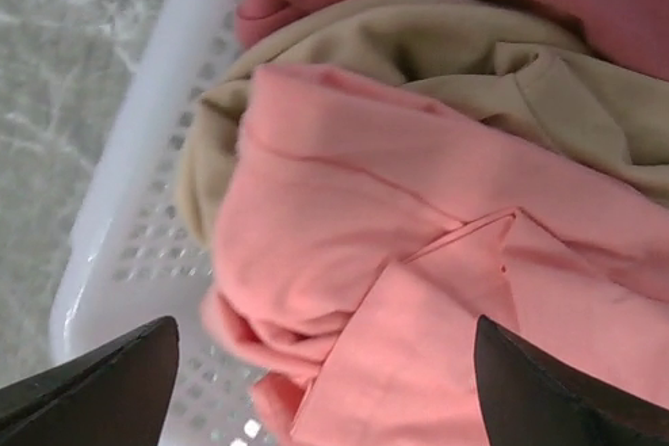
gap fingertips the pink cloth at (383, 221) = 5.2 cm.
